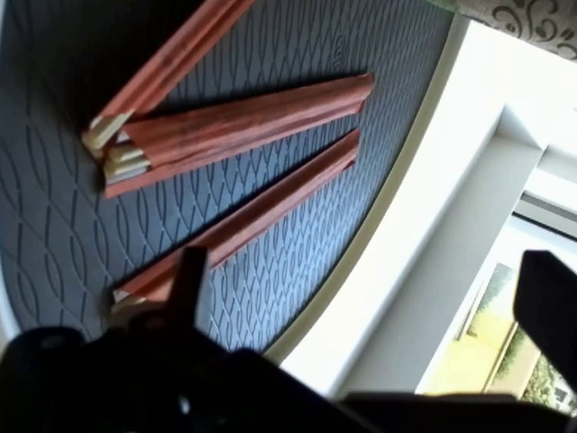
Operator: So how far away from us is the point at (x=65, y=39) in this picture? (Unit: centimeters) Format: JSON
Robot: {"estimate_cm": 14.8}
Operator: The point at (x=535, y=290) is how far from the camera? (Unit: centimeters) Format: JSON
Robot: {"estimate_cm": 15.5}
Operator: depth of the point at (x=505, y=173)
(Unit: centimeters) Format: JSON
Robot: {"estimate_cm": 116.3}
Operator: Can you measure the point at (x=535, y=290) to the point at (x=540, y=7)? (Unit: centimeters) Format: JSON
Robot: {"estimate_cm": 18.9}
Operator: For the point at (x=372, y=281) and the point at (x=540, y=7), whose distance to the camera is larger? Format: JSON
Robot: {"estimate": "point at (x=372, y=281)"}
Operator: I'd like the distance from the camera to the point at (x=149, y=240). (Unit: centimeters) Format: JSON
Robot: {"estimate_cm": 22.7}
